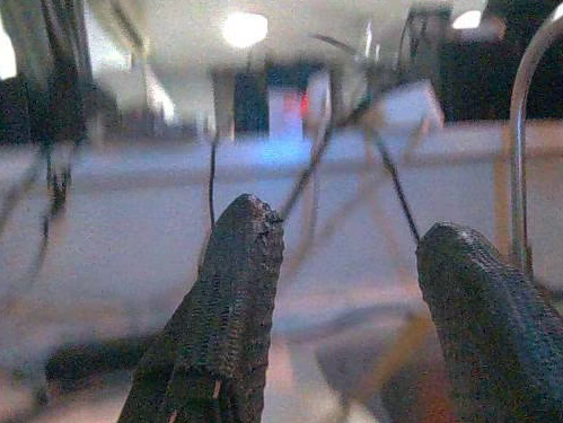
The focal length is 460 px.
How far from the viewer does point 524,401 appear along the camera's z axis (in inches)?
2.29

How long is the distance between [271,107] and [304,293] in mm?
236

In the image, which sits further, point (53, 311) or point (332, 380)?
point (53, 311)

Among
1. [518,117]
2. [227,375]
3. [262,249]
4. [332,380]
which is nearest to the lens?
[227,375]

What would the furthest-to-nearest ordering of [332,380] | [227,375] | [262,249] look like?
[332,380] > [262,249] > [227,375]

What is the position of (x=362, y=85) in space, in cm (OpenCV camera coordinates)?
(10.0, -15.4, 55.9)

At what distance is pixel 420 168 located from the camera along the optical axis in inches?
21.86

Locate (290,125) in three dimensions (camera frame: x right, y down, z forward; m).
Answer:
(0.012, -0.106, 0.573)

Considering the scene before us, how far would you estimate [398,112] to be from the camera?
51.8 cm

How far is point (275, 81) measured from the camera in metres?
0.584

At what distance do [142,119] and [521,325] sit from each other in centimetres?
46.2

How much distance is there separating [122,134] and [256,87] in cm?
18.6

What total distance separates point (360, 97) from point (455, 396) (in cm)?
50.1

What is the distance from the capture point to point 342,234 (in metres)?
0.554

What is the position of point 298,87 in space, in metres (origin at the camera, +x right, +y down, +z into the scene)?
(0.022, -0.154, 0.576)

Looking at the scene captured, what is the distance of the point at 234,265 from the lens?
77mm

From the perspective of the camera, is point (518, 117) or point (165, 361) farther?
point (518, 117)

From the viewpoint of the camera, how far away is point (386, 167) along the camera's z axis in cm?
54.4

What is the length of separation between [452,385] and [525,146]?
1.651 ft

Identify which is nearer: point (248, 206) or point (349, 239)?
point (248, 206)

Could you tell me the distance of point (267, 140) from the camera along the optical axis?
1.741 ft

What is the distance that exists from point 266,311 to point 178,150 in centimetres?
45.7

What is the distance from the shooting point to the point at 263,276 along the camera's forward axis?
0.280 feet
